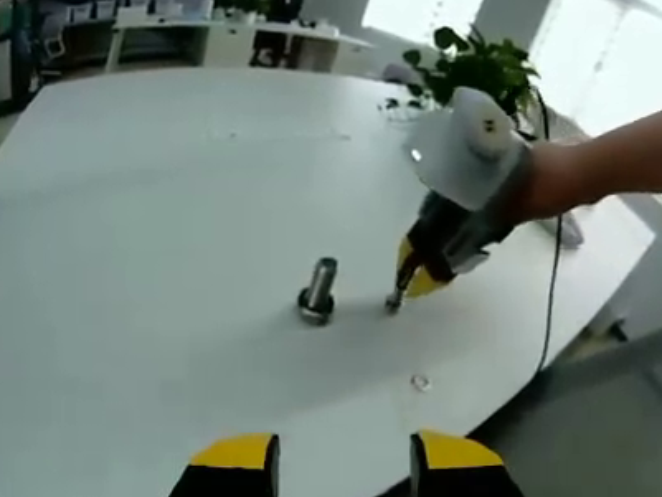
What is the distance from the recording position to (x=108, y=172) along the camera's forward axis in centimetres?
44.3

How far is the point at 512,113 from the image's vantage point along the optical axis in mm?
913

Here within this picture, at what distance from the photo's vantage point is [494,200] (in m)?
0.235

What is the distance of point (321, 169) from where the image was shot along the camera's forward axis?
22.92 inches

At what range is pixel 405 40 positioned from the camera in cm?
351.0

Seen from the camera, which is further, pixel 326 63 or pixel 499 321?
pixel 326 63

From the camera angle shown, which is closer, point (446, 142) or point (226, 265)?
point (446, 142)

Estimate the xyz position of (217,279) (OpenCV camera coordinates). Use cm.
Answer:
(-11.7, 3.1, 34.5)

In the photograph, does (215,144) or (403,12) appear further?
(403,12)

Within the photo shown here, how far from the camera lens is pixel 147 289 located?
312 mm

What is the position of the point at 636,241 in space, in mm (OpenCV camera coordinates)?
(1143, -59, 944)

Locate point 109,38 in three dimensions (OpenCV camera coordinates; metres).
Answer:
(-3.096, -3.038, 3.541)

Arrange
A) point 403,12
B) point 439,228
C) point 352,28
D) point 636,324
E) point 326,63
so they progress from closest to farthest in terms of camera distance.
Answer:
point 439,228 → point 636,324 → point 326,63 → point 403,12 → point 352,28

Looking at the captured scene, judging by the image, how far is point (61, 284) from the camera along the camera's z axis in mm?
283

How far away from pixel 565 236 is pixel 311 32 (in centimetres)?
300.9

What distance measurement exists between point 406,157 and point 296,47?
3.269m

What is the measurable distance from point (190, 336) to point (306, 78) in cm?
103.8

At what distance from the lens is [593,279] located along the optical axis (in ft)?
1.905

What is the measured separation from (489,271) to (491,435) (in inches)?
10.25

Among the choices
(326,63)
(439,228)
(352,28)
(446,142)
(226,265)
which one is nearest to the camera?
(446,142)

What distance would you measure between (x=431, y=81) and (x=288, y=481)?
39.77 inches

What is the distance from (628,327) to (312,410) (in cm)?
263.1

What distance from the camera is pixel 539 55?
223.9 centimetres
